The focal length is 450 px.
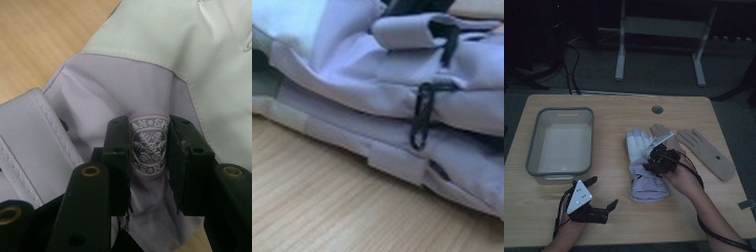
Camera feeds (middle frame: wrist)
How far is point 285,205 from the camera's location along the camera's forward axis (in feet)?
0.629

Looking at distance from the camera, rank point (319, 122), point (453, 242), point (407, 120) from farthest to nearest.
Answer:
point (319, 122) → point (407, 120) → point (453, 242)

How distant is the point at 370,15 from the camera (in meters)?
0.219

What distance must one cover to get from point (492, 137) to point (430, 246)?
5.3cm

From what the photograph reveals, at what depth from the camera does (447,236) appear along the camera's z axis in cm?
18.4

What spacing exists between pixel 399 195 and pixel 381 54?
6.5cm

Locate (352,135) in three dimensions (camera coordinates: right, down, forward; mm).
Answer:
(-13, 5, 219)

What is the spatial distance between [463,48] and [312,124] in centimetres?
8.6

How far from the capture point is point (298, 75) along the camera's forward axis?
0.697 ft

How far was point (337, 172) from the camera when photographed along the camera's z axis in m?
0.216

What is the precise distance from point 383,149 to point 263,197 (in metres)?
0.059

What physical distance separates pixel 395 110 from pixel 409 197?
0.040m

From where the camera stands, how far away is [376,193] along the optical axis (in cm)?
20.5

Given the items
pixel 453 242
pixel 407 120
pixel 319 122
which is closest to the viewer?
pixel 453 242

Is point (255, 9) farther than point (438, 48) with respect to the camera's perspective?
Yes

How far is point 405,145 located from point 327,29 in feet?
0.209

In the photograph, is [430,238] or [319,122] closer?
[430,238]

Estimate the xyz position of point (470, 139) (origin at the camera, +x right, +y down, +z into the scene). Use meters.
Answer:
(0.038, 0.006, 0.193)

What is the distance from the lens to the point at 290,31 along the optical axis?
0.206 metres

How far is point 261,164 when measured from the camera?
0.216 metres

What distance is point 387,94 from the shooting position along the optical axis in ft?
0.655

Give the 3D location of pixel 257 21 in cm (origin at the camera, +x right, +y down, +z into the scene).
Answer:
(-5.8, -4.9, 21.2)

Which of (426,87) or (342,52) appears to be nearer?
(426,87)
